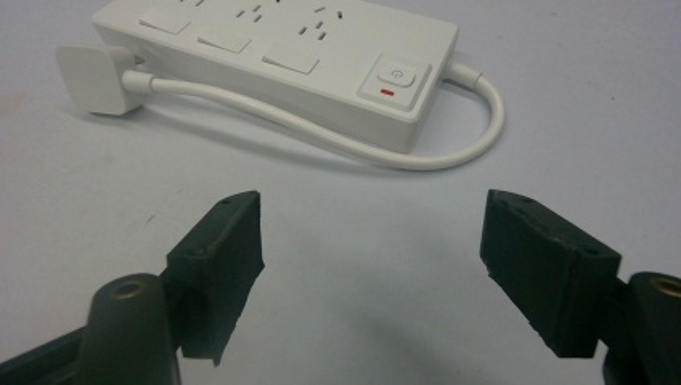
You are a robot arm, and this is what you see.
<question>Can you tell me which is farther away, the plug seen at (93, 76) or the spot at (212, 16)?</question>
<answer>spot at (212, 16)</answer>
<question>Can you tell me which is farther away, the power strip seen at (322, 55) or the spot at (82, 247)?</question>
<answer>power strip seen at (322, 55)</answer>
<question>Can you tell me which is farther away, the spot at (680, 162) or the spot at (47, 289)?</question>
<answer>spot at (680, 162)</answer>
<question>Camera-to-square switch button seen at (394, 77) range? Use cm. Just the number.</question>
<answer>17.7</answer>
